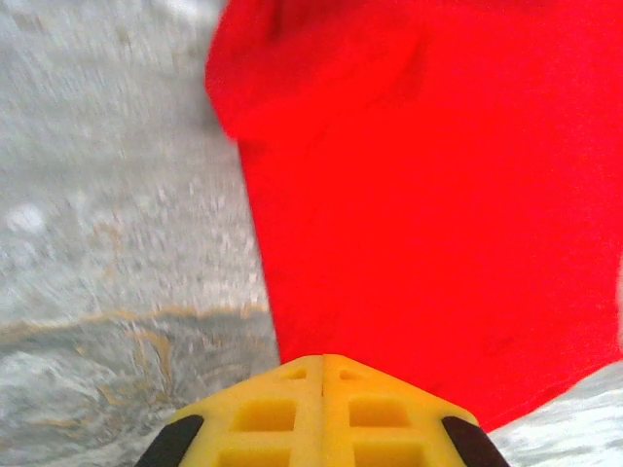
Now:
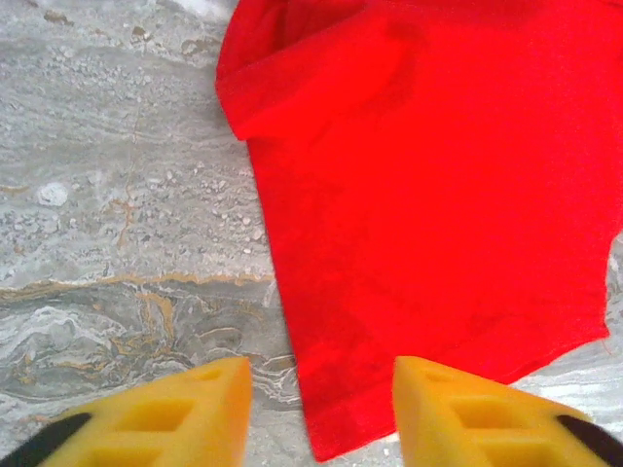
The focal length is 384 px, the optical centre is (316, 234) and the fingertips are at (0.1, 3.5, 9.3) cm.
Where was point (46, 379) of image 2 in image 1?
[20, 443]
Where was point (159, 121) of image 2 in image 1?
[148, 134]
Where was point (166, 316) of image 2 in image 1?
[163, 357]
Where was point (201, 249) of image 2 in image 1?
[201, 277]
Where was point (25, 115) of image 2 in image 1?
out of view
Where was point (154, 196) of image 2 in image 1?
[145, 218]
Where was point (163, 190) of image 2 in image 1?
[155, 211]
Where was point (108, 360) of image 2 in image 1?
[96, 413]
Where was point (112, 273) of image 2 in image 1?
[98, 310]
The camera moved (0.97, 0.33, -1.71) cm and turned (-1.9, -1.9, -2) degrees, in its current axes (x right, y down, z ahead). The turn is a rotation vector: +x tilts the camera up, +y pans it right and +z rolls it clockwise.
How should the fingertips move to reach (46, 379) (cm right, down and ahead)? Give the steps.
In image 1: (20, 443)
Lens distortion: small
Without the rotation = (20, 443) rotated by (1.9, 1.9, 2) degrees = (38, 412)
Shift in y = 412 - 379 = 33 px
Pixels from centre = 412 - 234 = 178 px
Depth = (focal length · move down - pixels from centre · move ahead) / shift = (384 · 0.33 - 178 · (-1.71)) / 33 = (126.72 - (-304.38)) / 33 = 431.1 / 33 = 13.1 cm
Right of the camera ≈ -9.4 cm
Down from the camera ≈ 5.1 cm
Offset = (right, down, depth) - fingertips = (-9.4, 5.1, 13.1) - (0.1, 3.5, 9.3) = (-9.5, 1.6, 3.8) cm
Would closing now pinch that exact spot? no
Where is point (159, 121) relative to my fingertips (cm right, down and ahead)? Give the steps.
In image 1: (148, 134)
Lens distortion: small
Without the rotation = (148, 134) rotated by (1.9, 1.9, 2) degrees = (165, 116)
Shift in x = 165 - 159 = 6 px, too small to triangulate
Depth ≈ 16.7 cm
Right of the camera = (x - centre x) · depth / focal length = (159 - 316) · 16.7 / 384 = -6.8 cm
Down from the camera = (y - centre y) · depth / focal length = (121 - 234) · 16.7 / 384 = -4.9 cm
Offset = (right, down, depth) - fingertips = (-6.8, -4.9, 16.7) - (0.1, 3.5, 9.3) = (-6.9, -8.4, 7.4) cm
Would closing now pinch that exact spot? no
